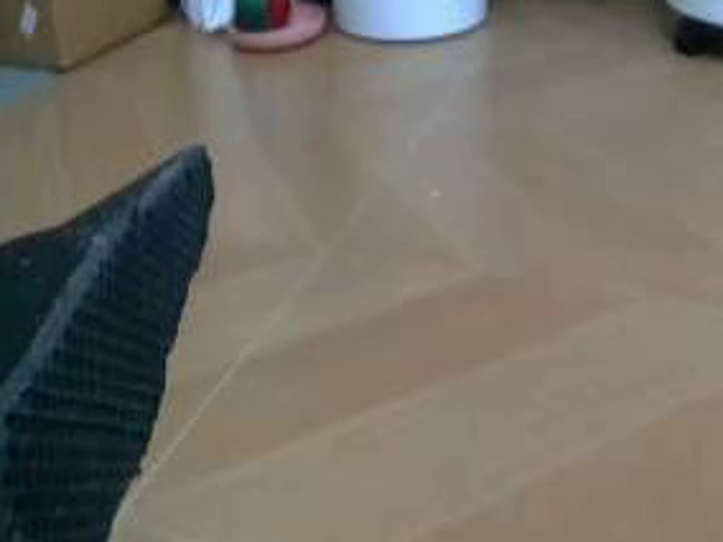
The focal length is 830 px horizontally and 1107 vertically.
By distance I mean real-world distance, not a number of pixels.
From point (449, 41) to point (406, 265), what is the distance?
78.8 centimetres

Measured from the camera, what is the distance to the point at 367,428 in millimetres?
791

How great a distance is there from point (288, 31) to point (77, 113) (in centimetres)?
44.4

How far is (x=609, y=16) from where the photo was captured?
177.8 centimetres

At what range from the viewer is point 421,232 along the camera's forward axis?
3.513 feet

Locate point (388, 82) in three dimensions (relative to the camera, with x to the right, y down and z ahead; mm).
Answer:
(53, -267, 1543)

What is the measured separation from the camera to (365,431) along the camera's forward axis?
0.791 m

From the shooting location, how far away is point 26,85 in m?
1.676

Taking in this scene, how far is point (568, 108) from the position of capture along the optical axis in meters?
1.363

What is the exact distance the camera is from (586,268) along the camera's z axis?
962 millimetres

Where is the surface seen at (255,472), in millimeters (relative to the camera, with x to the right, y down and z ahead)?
(-91, 133, 767)

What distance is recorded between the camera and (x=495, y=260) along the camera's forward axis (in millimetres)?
999

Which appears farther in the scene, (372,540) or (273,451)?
(273,451)

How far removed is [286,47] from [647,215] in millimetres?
922

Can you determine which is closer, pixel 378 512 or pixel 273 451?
pixel 378 512

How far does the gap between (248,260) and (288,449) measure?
31.6cm

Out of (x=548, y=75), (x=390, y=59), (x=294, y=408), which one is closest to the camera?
(x=294, y=408)

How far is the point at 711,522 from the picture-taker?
64.9 centimetres

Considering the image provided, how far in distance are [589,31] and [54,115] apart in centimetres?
106.0

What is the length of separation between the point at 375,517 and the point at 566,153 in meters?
0.666

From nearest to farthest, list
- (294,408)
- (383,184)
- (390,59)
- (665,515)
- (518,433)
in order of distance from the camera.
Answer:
(665,515) → (518,433) → (294,408) → (383,184) → (390,59)

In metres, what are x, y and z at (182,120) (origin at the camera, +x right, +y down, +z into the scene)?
(-0.306, -0.197, 1.464)

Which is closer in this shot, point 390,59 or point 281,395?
point 281,395
